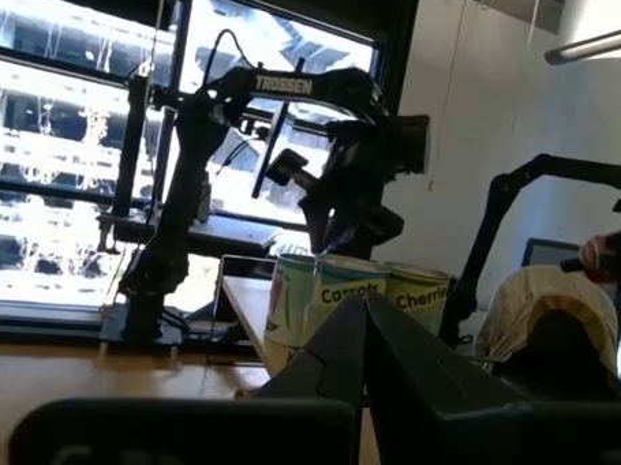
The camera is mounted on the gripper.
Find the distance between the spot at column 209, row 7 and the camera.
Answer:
About 2.52 m
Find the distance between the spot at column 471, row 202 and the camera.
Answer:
About 2.72 m
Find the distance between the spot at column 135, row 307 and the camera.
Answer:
About 0.73 m
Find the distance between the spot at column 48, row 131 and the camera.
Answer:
About 2.48 m
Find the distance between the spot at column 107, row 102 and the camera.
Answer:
About 2.52 m
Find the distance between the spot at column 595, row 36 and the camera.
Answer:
About 2.61 m
